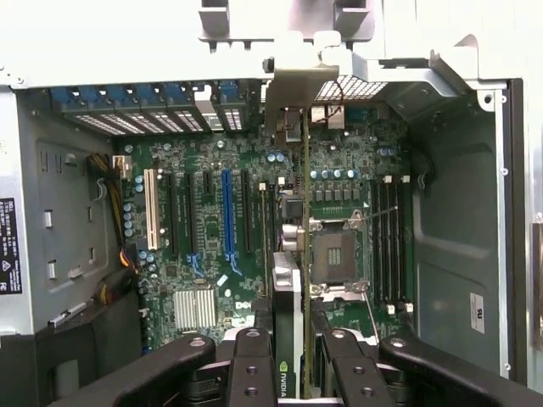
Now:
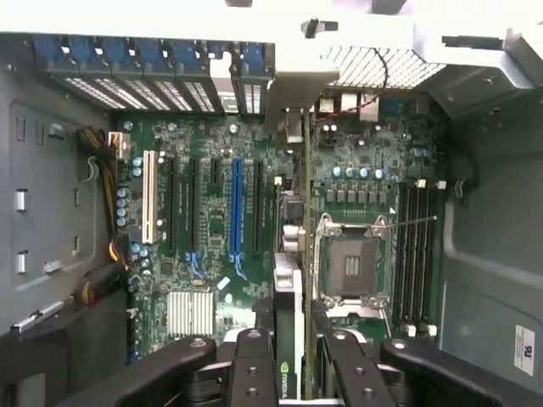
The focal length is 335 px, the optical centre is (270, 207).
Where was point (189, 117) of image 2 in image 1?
[181, 137]
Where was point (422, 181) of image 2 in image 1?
[389, 177]
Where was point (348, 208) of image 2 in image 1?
[326, 205]
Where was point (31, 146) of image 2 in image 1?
[53, 174]
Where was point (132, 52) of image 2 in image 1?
[130, 91]
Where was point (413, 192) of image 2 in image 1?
[382, 187]
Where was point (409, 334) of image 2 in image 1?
[389, 312]
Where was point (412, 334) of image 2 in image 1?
[392, 312]
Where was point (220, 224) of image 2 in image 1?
[215, 228]
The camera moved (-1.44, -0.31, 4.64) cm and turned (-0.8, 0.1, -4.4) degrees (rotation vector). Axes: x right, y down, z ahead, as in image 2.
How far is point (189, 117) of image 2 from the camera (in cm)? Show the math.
In image 1: (181, 137)
Lens distortion: small
Corrected for the turn = (181, 137) rotated by (0.8, -0.1, 4.4) degrees = (186, 125)
Parallax in y = 125 - 117 = 8 px, too small to triangulate
Estimated depth ~ 34.8 cm
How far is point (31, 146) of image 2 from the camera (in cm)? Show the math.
In image 1: (53, 174)
Lens distortion: small
Corrected for the turn = (53, 174) rotated by (0.8, -0.1, 4.4) degrees = (55, 153)
Parallax in x = 55 - 31 = 24 px
Pixels from centre = 55 - 270 = -215 px
Depth = (focal length * move right - pixels from centre * move ahead) / parallax = (335 * (-1.44) - (-215) * 4.64) / 24 = (-482.4 - (-997.6)) / 24 = 515.2 / 24 = 21.5 cm
